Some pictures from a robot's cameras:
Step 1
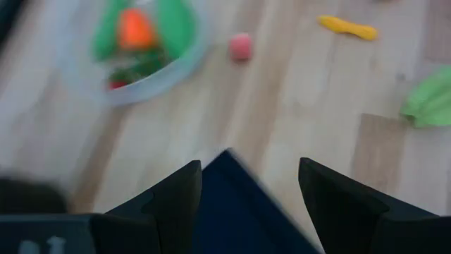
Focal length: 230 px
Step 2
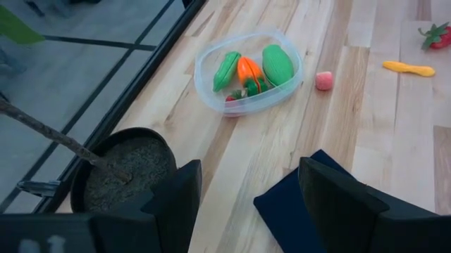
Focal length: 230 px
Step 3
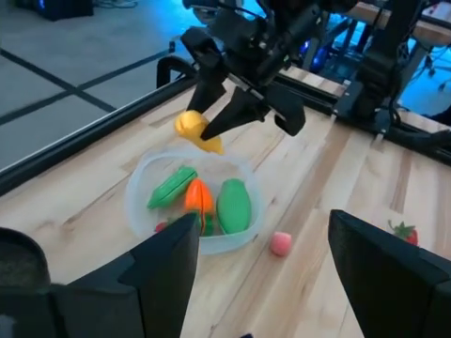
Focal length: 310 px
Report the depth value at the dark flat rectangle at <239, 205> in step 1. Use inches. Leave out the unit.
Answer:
9.2
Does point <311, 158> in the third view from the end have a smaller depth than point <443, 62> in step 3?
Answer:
Yep
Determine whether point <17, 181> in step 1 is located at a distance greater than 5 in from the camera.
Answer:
Yep
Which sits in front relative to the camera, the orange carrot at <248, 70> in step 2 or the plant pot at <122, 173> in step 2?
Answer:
plant pot
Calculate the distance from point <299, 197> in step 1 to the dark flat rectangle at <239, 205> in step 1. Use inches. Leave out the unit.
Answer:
2.5
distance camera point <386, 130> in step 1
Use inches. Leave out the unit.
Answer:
9.4
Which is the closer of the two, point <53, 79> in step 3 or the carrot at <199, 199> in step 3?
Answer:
carrot at <199, 199> in step 3
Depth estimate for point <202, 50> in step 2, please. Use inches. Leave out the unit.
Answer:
19.7
